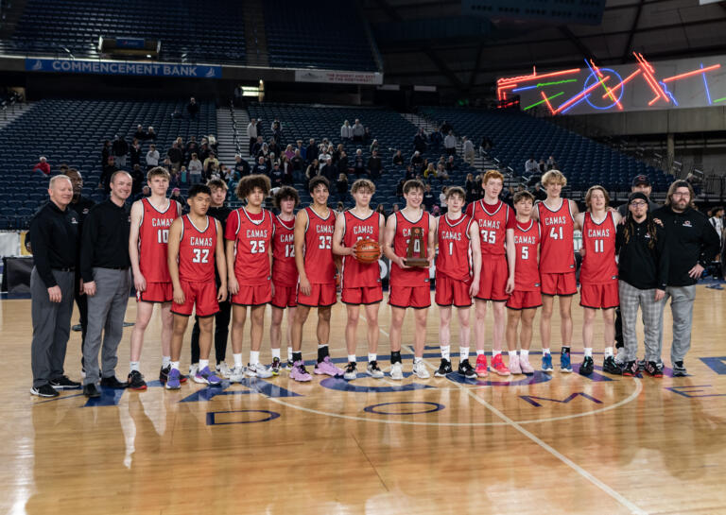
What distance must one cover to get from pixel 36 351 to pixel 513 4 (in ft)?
74.2

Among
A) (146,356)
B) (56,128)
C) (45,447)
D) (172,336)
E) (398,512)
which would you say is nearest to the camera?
(398,512)

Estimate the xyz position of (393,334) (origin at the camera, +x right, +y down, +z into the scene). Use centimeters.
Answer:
(28, 72, 585)

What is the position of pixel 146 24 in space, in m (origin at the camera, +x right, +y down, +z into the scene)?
(-9.10, -9.84, 26.69)

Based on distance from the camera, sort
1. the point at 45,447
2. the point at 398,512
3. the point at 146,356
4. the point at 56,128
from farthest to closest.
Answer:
the point at 56,128 > the point at 146,356 > the point at 45,447 > the point at 398,512

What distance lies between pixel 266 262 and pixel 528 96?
27.5 metres

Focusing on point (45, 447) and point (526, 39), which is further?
point (526, 39)

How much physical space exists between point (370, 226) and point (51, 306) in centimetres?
279

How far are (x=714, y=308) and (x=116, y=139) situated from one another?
14972 millimetres

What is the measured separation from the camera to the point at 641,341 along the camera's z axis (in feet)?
24.6

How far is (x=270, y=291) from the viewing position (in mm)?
5758

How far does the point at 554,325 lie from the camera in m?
8.73

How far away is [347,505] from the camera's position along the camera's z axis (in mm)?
3275

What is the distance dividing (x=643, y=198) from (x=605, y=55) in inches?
1005

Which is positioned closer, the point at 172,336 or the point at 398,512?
the point at 398,512

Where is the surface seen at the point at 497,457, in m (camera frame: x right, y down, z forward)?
(0.83, 1.24, 3.91)

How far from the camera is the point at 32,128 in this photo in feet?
65.8

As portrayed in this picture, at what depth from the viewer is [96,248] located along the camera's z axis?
5277 mm

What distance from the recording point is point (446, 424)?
14.9 feet

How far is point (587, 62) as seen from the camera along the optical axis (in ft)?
93.6

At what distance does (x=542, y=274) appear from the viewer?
603 cm

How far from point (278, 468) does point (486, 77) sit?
101 feet

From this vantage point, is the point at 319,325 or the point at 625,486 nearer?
the point at 625,486
